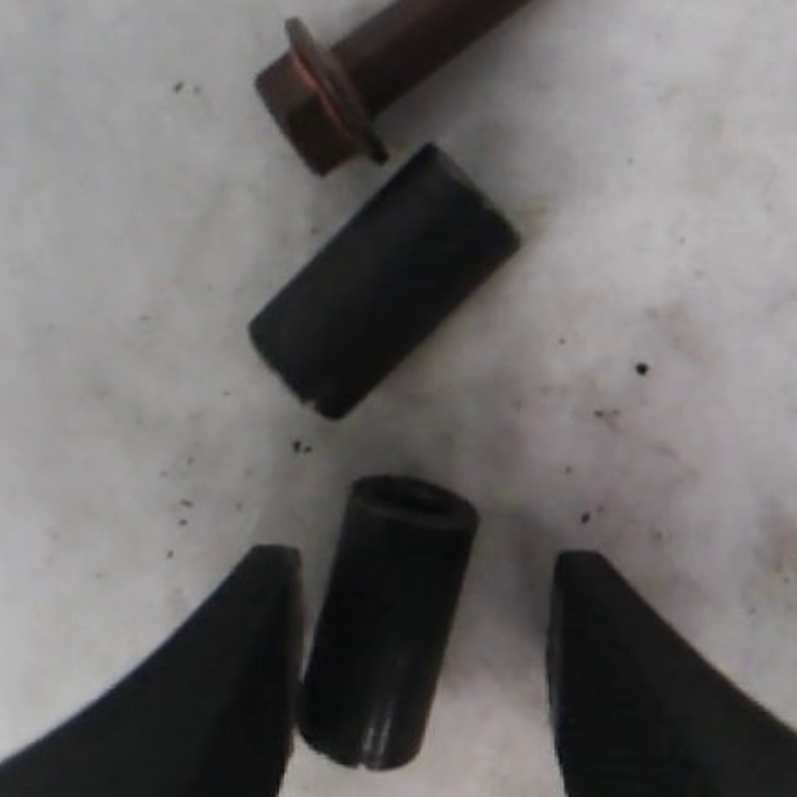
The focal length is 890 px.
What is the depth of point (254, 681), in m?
0.089
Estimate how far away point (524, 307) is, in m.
0.123
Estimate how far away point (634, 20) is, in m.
0.116
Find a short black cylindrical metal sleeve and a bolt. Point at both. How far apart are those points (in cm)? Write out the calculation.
Short black cylindrical metal sleeve: pixel (410, 531), depth ≈ 11.3 cm
Bolt: pixel (325, 95), depth ≈ 10.7 cm
Gap in the image plane ≈ 5.4 cm
Depth gap = 11.3 − 10.7 = 0.6 cm
Straight-line distance = √(gap in the image plane² + depth gap²) = √(5.4² + 0.6²) = 5.4 cm
